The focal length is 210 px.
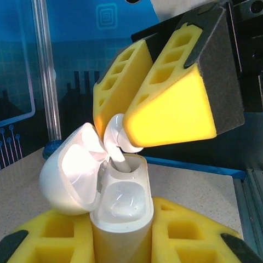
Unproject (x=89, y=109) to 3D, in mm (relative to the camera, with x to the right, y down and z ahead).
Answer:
(-165, -84, 822)

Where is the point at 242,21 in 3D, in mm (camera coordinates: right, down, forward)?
(60, -60, 118)

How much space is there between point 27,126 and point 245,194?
2.431 ft

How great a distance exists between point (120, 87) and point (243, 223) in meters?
0.487

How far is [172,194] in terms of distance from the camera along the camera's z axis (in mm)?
557

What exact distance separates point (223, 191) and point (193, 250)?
0.577m

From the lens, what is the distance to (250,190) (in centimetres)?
59.1

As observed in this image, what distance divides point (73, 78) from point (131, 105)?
0.765 m

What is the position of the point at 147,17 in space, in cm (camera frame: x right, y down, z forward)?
(4.8, -35.1, 65.4)

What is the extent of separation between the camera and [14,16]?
67.1 centimetres

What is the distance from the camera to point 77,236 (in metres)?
0.061

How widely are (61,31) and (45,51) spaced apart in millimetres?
93

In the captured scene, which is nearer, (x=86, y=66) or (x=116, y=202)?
(x=116, y=202)

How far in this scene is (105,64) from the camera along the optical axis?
0.744 metres

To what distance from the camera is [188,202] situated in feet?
1.728

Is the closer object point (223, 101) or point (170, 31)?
point (223, 101)

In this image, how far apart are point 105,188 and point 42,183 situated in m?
0.024

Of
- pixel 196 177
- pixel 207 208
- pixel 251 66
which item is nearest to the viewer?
pixel 251 66

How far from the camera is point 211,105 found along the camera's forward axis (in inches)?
3.57

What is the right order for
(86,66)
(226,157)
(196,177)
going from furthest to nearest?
(86,66) > (226,157) > (196,177)

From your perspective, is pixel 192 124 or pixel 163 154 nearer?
pixel 192 124

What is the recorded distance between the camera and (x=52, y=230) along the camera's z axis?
0.067 metres

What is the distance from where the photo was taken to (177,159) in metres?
0.758
